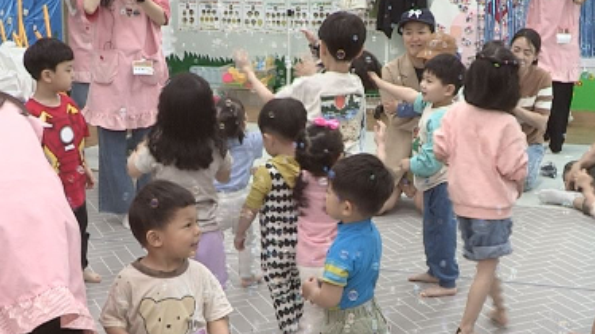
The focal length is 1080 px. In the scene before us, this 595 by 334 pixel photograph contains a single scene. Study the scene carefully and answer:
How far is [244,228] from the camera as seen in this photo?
3.86m

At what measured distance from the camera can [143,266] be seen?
2843 millimetres

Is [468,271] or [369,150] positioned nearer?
[468,271]

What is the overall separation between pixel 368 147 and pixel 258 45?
97.2 inches

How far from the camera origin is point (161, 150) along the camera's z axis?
3.71 meters

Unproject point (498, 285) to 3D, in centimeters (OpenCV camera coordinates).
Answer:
(79, 47, 424)

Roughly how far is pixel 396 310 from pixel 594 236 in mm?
1569

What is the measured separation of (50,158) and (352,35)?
1.27 m

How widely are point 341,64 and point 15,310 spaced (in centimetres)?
220

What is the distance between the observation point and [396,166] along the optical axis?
18.7 ft

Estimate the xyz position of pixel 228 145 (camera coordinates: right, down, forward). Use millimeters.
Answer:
(-247, -77, 3898)

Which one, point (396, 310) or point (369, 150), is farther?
point (369, 150)

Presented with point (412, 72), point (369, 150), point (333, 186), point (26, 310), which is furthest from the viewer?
point (369, 150)

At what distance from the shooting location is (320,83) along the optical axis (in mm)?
4343

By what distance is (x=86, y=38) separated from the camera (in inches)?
256

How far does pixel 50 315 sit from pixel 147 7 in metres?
2.98

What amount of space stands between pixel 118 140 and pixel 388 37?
12.9 ft

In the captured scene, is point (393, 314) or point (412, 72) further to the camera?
point (412, 72)

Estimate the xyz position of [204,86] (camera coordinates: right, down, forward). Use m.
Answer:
(-0.31, -0.27, 3.69)

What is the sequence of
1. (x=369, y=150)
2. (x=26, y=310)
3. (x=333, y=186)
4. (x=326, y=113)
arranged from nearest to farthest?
1. (x=26, y=310)
2. (x=333, y=186)
3. (x=326, y=113)
4. (x=369, y=150)

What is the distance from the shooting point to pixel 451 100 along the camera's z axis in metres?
4.30

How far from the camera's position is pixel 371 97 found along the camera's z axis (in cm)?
878

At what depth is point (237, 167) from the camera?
14.9 feet
